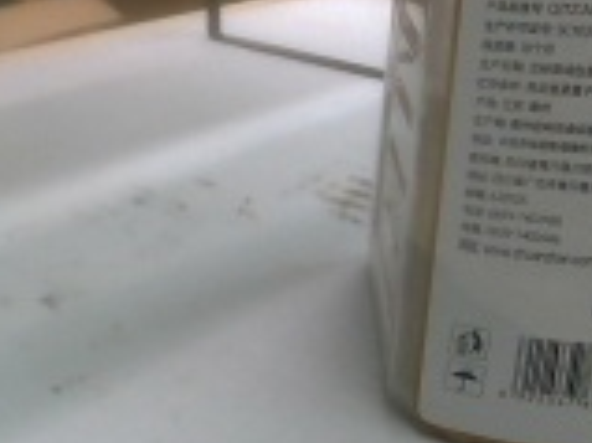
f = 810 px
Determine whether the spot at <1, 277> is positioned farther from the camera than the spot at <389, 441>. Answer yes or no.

Yes

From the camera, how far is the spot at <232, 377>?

About 22.5 cm

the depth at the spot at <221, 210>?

About 31.3 cm

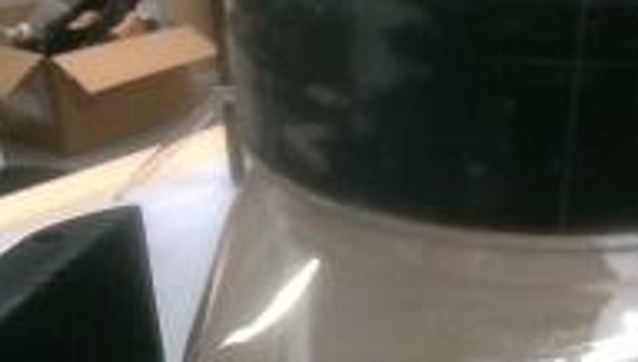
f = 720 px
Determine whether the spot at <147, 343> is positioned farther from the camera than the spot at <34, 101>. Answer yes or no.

No

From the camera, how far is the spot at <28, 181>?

About 106.3 cm

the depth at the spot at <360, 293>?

About 6.4 cm

